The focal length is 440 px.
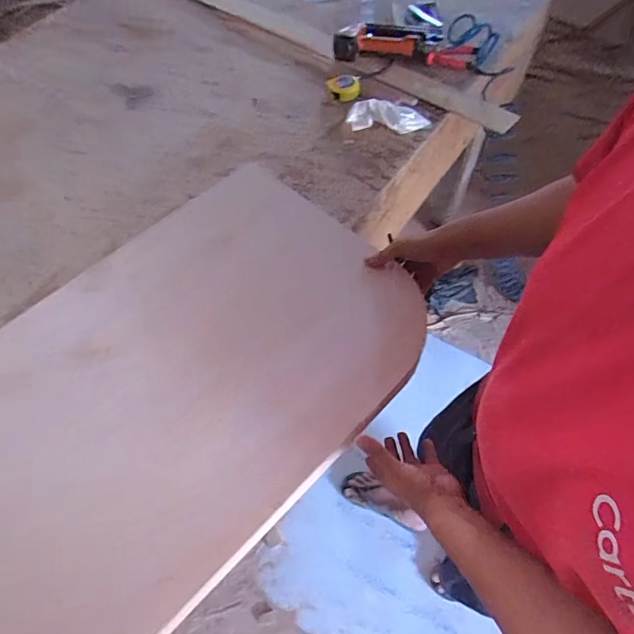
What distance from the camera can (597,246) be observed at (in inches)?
10.70

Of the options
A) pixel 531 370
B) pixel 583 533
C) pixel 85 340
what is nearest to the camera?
pixel 583 533

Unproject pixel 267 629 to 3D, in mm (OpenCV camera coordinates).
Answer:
(-132, 834, 1187)

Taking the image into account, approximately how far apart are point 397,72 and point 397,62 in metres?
0.03

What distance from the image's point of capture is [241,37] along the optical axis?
1.12 m

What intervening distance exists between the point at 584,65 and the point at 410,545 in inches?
87.38

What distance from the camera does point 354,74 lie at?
3.297 feet

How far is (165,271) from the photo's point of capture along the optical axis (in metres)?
0.75

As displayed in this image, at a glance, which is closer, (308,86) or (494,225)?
(494,225)

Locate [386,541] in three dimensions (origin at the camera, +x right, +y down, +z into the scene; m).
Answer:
(0.197, 0.634, 1.256)

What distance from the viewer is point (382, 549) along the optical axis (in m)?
1.25

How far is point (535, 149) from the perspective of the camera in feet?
6.67

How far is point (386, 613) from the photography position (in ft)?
3.90

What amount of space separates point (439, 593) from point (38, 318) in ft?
3.81

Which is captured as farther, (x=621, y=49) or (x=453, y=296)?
(x=621, y=49)

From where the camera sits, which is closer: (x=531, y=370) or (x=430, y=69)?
(x=531, y=370)

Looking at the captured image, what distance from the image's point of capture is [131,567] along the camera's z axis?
1.791 ft

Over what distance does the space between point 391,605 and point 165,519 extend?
0.90m

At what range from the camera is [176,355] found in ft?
2.26

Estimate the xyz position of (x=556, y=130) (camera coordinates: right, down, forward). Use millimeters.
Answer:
(1093, -848, 2026)

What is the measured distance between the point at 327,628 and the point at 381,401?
0.91m

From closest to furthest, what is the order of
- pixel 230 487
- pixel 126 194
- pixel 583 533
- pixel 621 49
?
pixel 583 533, pixel 230 487, pixel 126 194, pixel 621 49

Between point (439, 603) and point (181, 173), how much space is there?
124.7cm
